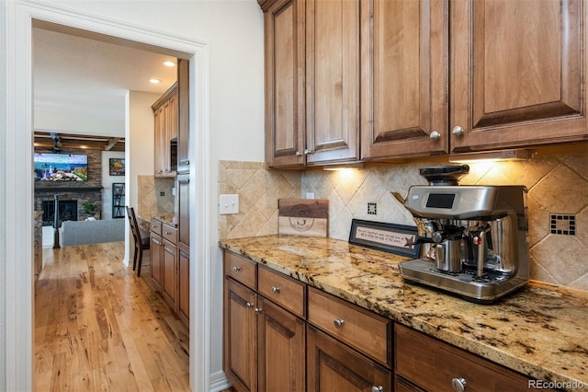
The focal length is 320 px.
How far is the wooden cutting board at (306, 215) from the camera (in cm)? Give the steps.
Edges: (277, 216), (328, 216)
Actual size ≈ 33.1 cm
Apparent size = 328 − 277 = 51 px
Distance = focal length × actual size ÷ apparent size = 320 × 33.1 ÷ 51 = 207.7 cm
